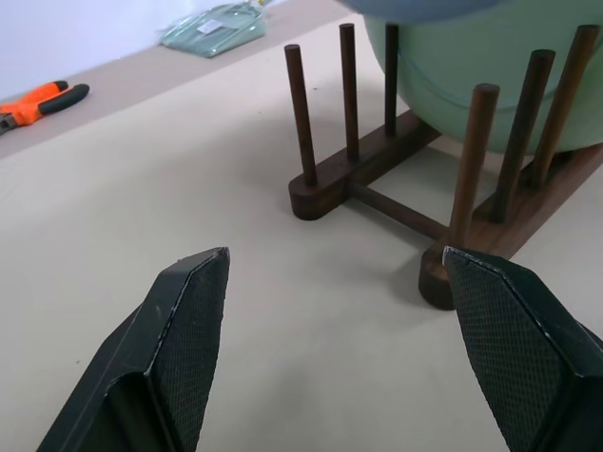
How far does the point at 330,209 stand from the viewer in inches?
9.49

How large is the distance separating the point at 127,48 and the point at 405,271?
57.5 cm

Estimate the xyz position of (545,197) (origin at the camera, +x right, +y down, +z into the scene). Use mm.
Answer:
(132, -16, 200)

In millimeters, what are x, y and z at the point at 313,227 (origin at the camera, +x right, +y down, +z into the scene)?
(7, 1, 233)

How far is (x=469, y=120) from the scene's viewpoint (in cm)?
13.6

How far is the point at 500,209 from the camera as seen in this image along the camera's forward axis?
7.35 inches

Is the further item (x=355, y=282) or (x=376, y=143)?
(x=376, y=143)

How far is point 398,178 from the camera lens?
0.26 m

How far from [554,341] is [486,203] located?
0.15 meters

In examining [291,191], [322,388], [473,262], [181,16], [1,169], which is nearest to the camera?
[473,262]

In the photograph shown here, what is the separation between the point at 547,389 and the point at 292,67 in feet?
0.58

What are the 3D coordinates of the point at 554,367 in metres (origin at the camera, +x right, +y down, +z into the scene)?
(0.041, 0.023, 0.061)

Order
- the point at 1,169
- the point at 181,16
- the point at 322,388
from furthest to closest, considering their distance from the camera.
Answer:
the point at 181,16 → the point at 1,169 → the point at 322,388

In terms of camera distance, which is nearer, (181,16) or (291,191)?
(291,191)

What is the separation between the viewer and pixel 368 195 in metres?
0.23

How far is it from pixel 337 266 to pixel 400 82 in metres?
0.13

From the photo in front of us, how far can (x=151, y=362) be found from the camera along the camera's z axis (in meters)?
0.06

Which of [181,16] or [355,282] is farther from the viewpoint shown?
[181,16]

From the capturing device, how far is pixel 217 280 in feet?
0.31

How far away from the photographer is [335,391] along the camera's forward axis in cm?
14.4

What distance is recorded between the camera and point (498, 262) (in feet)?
0.27

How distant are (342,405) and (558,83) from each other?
0.562ft

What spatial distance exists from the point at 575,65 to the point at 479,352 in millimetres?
146
